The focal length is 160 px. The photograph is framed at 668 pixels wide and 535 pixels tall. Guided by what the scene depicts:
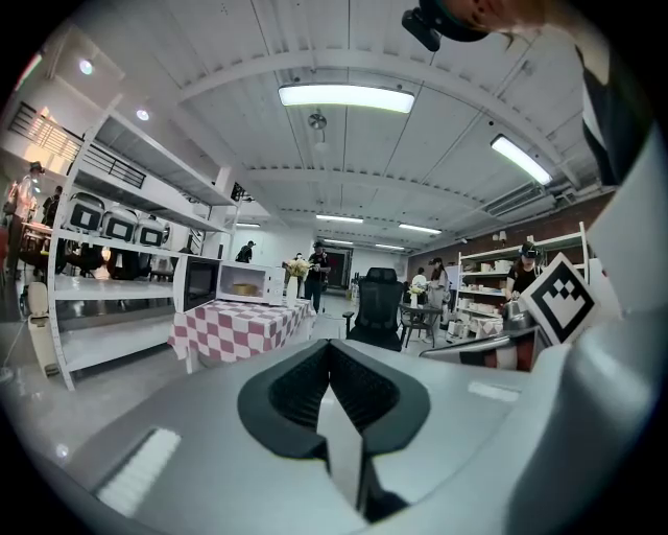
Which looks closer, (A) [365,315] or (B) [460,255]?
(A) [365,315]

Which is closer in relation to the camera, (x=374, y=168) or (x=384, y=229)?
(x=374, y=168)

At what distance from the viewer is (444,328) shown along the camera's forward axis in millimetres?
3179

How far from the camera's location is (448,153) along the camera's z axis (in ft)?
5.414

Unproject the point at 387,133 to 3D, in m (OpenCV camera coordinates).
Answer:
(0.735, -1.707, 1.633)

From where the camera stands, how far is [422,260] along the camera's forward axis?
4787 mm

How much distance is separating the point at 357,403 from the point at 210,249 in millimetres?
2718

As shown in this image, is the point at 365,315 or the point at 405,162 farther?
the point at 405,162

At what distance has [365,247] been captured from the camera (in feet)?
16.129

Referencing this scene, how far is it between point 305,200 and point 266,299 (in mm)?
3503

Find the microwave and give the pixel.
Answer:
(247, 284)

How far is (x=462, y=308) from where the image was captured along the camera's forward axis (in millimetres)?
3147

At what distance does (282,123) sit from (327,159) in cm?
91.6

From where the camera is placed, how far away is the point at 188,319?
2.195 ft

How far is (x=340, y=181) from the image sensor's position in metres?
2.611

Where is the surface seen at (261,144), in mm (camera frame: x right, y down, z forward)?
(-1107, -1909, 2034)

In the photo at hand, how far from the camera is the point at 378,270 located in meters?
1.788

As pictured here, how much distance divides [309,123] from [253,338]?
1895mm
